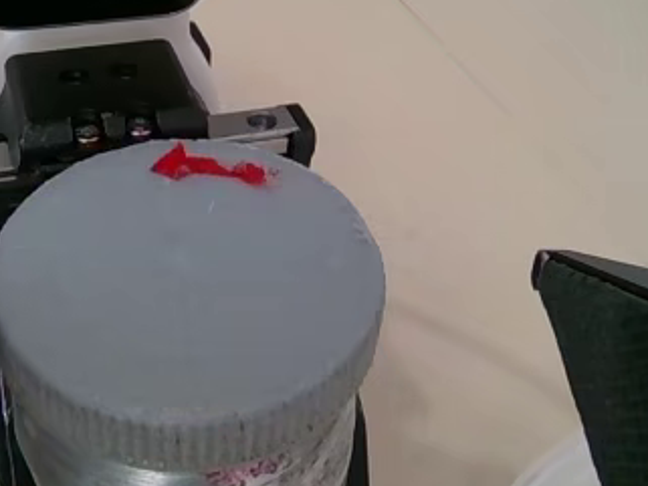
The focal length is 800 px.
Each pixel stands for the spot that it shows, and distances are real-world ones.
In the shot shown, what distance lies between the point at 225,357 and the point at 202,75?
10.0 cm

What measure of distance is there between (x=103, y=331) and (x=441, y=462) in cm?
23.4

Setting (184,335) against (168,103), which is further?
(168,103)

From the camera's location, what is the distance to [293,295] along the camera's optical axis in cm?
9.5

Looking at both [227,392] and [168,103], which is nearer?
[227,392]

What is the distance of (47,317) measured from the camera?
0.288 ft

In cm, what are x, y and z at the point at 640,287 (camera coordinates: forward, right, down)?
(8.8, 3.2, 0.5)

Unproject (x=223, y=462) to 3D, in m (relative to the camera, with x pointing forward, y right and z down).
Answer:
(0.085, -0.011, 0.023)

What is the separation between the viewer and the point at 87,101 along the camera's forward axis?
14.6 cm

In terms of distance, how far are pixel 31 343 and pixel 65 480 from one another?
1.8cm

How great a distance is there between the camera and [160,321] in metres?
0.089

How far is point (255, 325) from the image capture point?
9.0 centimetres

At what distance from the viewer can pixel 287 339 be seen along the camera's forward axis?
8.9 centimetres

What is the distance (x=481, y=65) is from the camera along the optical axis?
519 millimetres

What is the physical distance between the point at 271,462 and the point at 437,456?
22.6 cm

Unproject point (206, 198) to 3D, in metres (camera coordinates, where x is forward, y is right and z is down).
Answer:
(0.106, -0.016, -0.006)

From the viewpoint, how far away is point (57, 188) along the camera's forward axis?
0.345ft

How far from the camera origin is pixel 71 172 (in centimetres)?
10.8

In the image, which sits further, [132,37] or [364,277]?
[132,37]

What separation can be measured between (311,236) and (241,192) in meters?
0.012
